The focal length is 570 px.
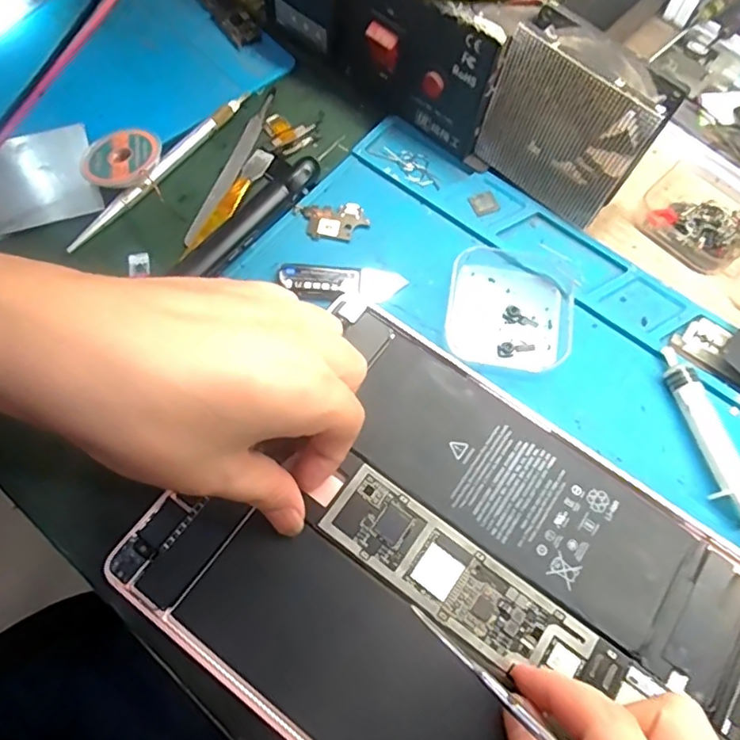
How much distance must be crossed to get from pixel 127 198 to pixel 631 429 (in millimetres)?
291

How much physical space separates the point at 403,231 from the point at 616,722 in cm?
24.2

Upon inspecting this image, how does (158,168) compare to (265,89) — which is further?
(265,89)

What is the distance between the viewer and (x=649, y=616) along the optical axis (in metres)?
0.242

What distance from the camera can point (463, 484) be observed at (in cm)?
26.1

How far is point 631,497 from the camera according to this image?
0.861ft

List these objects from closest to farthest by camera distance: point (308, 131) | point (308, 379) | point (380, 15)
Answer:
point (308, 379) → point (380, 15) → point (308, 131)

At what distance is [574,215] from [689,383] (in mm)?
110

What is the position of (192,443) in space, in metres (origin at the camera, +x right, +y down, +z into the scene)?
(-0.057, 0.024, 0.182)

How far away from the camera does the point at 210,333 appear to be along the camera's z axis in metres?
0.184

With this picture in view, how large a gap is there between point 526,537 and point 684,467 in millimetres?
88

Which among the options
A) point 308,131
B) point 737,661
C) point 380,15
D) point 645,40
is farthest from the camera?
point 645,40

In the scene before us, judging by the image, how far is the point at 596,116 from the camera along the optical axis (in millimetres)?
266

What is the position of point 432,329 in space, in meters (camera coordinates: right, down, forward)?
(0.032, -0.021, 0.294)

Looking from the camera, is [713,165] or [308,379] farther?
[713,165]

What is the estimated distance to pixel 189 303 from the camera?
19.0 centimetres

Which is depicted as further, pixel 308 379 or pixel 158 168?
pixel 158 168

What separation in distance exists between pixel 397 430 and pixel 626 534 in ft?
0.371

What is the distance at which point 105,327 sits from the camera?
6.51 inches

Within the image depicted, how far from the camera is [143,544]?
0.786 feet

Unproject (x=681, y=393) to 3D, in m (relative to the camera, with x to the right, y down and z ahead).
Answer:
(0.153, 0.011, 0.277)

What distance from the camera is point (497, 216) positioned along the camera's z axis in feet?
1.053

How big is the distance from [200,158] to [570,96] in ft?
0.664
